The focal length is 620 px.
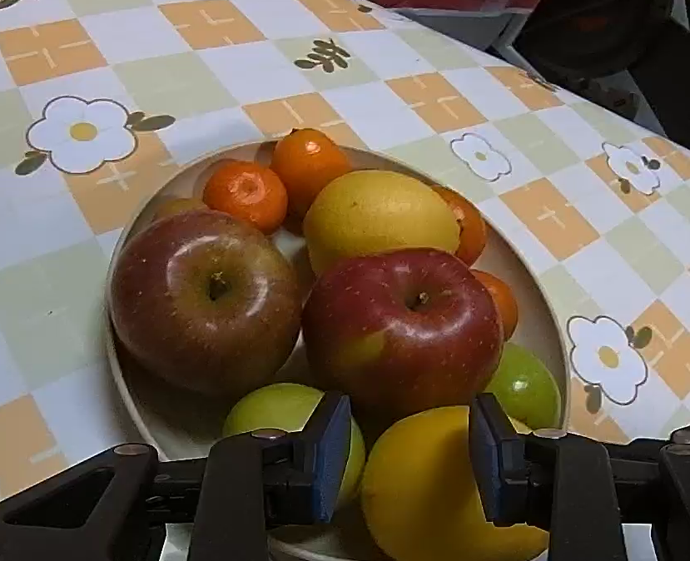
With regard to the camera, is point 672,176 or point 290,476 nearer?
point 290,476

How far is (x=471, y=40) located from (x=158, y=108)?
1.03 m

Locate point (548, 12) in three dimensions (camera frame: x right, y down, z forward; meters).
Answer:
(0.459, -0.618, 1.283)

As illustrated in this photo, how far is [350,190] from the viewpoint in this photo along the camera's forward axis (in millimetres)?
222

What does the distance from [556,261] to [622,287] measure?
47 mm

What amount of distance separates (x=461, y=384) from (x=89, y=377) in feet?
0.40

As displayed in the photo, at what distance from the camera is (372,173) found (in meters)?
0.23

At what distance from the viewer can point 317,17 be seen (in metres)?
0.39

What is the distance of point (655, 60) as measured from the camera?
1164 millimetres

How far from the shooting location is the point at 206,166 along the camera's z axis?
24.3 centimetres

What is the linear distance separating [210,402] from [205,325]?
38 millimetres

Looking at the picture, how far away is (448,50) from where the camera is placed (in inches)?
16.52

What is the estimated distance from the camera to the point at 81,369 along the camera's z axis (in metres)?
0.20

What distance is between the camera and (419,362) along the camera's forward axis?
0.585ft

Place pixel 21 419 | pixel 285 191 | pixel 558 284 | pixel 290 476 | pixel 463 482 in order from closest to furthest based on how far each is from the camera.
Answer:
pixel 290 476, pixel 463 482, pixel 21 419, pixel 285 191, pixel 558 284

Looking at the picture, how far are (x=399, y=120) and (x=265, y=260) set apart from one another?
0.19 meters

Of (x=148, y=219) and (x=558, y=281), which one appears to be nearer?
(x=148, y=219)

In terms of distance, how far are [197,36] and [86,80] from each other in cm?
7.7

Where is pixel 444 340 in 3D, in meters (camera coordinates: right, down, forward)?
(0.029, 0.018, 0.180)

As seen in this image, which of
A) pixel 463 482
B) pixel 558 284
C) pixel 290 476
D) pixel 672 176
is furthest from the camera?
pixel 672 176

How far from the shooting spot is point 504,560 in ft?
0.46

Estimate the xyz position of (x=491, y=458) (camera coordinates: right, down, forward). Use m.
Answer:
(0.027, 0.034, 0.112)

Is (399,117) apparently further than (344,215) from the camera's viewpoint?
Yes
